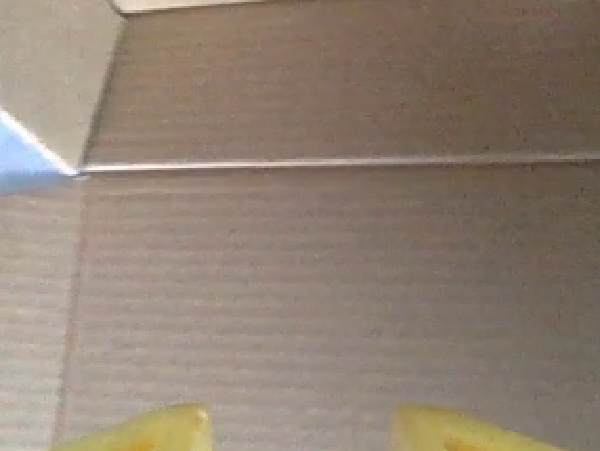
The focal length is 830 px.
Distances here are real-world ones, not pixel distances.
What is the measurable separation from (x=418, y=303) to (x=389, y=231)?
0.060ft

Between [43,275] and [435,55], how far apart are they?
0.386 ft

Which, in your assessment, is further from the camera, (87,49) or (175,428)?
(87,49)

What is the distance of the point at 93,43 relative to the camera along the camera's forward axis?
0.730 ft

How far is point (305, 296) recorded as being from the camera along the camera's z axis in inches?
7.94

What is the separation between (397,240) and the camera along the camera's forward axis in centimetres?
19.9

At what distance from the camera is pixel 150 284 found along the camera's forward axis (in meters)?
0.212

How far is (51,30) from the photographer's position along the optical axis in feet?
0.668

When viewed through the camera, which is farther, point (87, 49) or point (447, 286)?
point (87, 49)

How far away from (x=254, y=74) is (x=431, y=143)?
2.03 inches

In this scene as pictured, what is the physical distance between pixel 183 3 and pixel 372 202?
0.080 meters

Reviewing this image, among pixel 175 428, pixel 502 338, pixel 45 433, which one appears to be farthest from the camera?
pixel 45 433

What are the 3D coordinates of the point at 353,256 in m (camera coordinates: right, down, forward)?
(0.013, 0.007, 0.201)

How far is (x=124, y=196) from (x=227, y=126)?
3.3cm

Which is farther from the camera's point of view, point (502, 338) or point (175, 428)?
point (502, 338)

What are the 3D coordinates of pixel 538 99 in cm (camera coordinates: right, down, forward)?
(5.8, -3.1, 19.9)

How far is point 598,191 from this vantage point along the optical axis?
19.0cm

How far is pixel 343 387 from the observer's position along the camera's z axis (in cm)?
19.4

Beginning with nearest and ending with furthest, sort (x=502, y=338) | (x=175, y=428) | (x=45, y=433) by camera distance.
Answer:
(x=175, y=428) → (x=502, y=338) → (x=45, y=433)

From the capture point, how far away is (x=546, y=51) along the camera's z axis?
0.201m

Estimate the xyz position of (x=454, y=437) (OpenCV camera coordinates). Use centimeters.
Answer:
(1.5, 2.1, 8.4)

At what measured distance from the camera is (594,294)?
18.5cm

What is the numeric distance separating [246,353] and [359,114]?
65 mm
